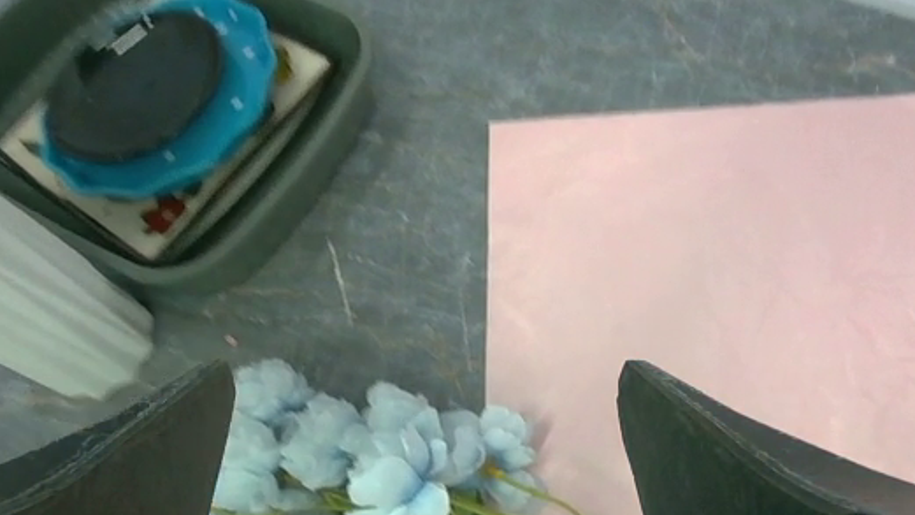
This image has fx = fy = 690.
does the tool need to go right to center on the pink paper sheet at (796, 255)
(Y/N)
Y
How far should the end effector advance along its axis to be level with the pink paper sheet at (796, 255)? Measure in inches.
8.3
